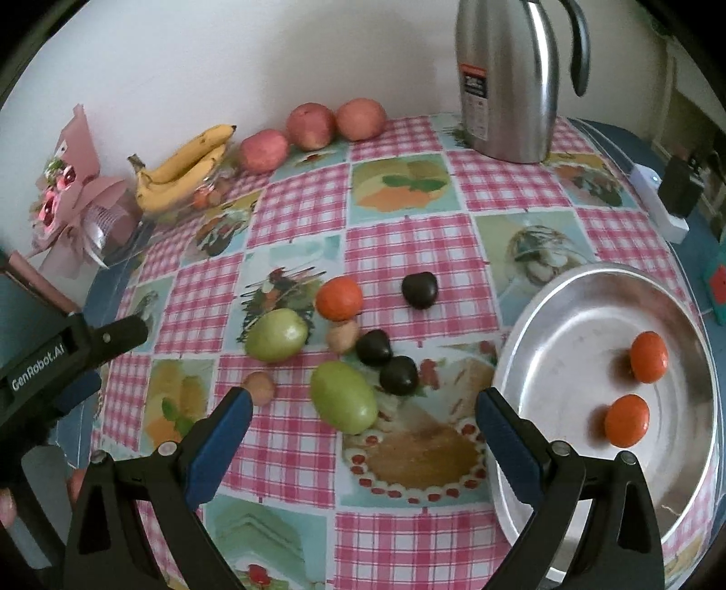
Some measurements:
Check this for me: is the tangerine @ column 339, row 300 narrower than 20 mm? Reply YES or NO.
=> NO
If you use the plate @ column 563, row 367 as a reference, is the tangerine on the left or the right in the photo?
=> left
